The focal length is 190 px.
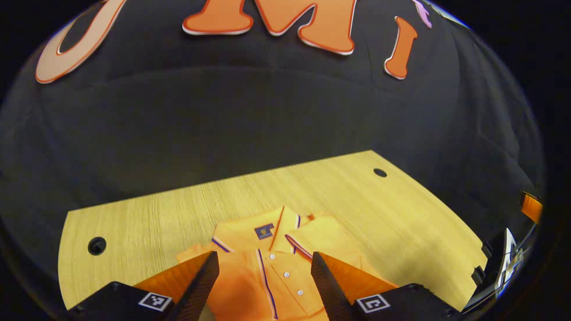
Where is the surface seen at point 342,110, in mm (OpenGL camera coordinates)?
(163, 165, -502)

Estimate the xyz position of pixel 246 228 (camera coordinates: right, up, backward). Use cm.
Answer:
(-7.4, -14.9, -33.2)

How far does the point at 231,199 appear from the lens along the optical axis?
41.0 cm

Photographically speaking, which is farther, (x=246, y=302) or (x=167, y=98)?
(x=167, y=98)

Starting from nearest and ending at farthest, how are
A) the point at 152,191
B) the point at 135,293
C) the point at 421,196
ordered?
the point at 135,293 → the point at 152,191 → the point at 421,196

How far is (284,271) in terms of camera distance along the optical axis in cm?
25.9

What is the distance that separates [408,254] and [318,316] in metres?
0.265

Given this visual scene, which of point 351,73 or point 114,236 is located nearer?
point 114,236

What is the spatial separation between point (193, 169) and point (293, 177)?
268 millimetres

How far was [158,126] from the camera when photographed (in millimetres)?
302

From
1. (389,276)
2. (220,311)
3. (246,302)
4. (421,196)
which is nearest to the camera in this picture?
(220,311)

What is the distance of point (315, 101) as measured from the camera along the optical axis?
1.454 ft

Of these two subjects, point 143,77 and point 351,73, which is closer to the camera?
point 143,77

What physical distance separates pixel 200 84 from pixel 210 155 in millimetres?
189

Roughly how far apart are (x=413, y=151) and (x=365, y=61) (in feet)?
2.089

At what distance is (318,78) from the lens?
407mm

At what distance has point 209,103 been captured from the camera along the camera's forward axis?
0.331 metres

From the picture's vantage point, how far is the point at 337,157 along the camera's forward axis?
666mm

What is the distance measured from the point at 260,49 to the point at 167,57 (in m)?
0.173

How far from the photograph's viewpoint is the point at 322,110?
474mm

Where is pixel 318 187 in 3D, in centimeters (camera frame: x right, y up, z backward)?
(8.9, -8.2, -49.4)

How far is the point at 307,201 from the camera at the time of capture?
0.438m

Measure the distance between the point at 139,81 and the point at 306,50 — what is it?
1.112 ft
